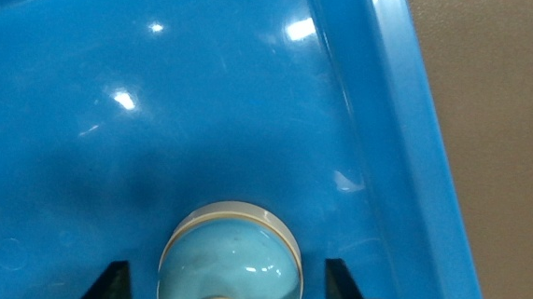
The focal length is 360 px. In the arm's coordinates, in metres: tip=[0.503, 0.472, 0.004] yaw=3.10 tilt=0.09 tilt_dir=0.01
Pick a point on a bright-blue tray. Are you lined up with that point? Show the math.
Bright-blue tray: at (154, 66)
Spot straight below the gripper: (227, 268)
Gap right in the image ~ -0.031 m
Gap up in the image ~ 0.091 m
Image right, in the arm's axes = (cos(yaw), sin(yaw)) = (cos(3.10), sin(3.10)) = (-0.999, 0.042)
Image up, in the arm's axes = (-sin(yaw), cos(yaw)) = (-0.042, -0.999)
Move = gap right * image right + gap up * image up = -0.031 * (-0.999, 0.042) + 0.091 * (-0.042, -0.999) = (0.027, -0.092) m
New position = tip + move = (0.503, 0.472) + (0.027, -0.092) = (0.530, 0.380) m
Distance to move = sqrt(0.027**2 + (-0.092)**2) = 0.096 m
Lined up (within 0.02 m)? 0.096 >= 0.02, so no
